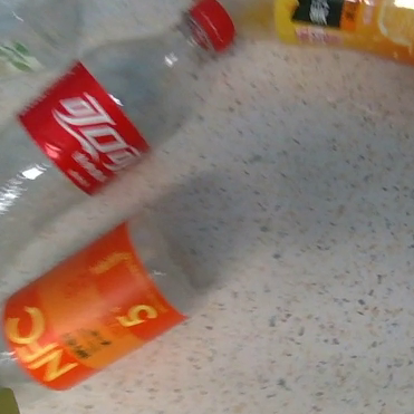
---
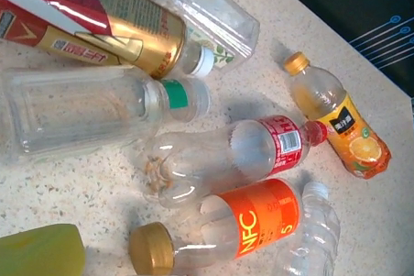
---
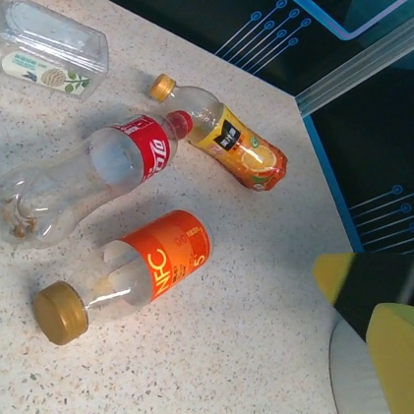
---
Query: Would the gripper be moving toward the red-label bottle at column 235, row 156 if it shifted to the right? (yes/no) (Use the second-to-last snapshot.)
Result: no
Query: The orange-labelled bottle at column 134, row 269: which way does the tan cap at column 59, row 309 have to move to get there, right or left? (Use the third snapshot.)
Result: right
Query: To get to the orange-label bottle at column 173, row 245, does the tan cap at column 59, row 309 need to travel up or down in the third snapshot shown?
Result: up
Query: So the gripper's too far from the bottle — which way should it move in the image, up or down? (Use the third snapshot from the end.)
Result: up
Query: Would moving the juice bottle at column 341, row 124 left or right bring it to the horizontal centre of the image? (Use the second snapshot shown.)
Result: left
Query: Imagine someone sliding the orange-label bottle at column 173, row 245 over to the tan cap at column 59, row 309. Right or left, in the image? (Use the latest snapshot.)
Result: left
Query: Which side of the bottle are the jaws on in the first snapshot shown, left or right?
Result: right
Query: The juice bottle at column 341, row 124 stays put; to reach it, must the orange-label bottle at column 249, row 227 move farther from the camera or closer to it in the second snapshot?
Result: farther
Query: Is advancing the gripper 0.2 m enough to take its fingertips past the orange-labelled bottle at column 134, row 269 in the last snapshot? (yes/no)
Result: yes
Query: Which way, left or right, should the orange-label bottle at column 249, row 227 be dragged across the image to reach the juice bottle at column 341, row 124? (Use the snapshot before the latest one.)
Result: right
